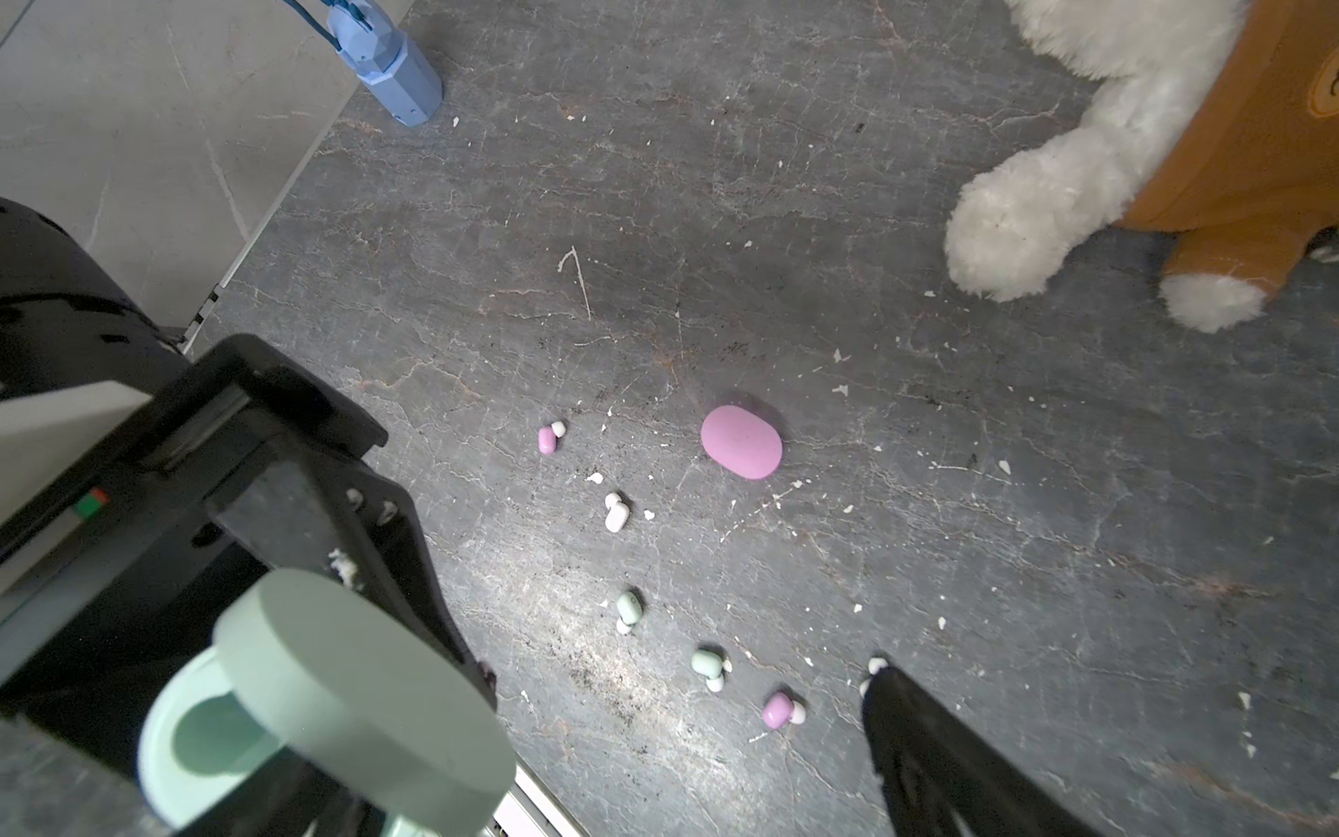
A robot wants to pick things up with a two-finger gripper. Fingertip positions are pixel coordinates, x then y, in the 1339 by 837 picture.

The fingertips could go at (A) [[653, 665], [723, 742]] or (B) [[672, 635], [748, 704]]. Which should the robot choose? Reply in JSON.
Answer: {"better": "B", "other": "misses"}

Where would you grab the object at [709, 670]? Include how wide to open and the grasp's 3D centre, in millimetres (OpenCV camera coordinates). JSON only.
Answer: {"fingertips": [[681, 667], [739, 670]], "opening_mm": 41, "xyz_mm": [48, 165, 332]}

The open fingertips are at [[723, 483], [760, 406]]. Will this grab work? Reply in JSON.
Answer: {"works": true}

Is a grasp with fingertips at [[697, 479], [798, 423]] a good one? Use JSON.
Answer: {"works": true}

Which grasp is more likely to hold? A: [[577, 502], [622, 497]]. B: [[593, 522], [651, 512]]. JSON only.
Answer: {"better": "B", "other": "finger_hits_object"}

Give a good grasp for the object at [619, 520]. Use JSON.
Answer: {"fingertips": [[598, 513], [644, 506]]}

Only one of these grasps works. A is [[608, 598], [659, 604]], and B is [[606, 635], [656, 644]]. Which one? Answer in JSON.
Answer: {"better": "A", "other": "slips"}

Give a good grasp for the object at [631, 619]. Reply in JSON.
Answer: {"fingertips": [[608, 610], [657, 617]]}

